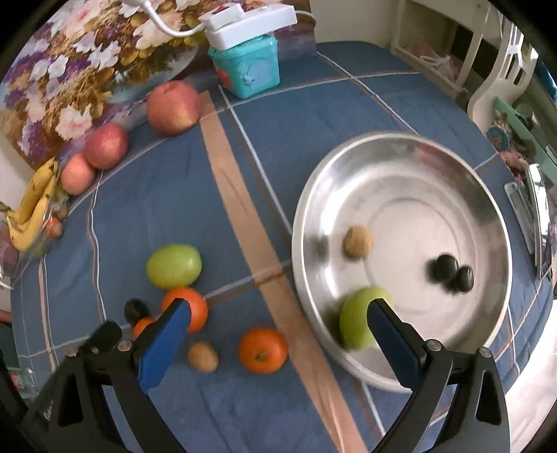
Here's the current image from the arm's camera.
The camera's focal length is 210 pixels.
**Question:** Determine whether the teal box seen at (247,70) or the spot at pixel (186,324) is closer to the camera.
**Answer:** spot at pixel (186,324)

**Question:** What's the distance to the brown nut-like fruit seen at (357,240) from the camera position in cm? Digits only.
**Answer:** 16.0

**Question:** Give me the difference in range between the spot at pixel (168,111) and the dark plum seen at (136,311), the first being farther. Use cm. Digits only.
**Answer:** 4.1

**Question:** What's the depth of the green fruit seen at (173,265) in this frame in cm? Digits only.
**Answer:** 15.7

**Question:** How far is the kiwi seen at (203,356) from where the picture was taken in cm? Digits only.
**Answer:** 14.3

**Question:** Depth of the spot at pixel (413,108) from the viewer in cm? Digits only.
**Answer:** 22.3

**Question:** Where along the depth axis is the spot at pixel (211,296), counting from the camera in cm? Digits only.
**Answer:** 17.6

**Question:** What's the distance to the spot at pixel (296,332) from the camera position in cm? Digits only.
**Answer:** 16.0

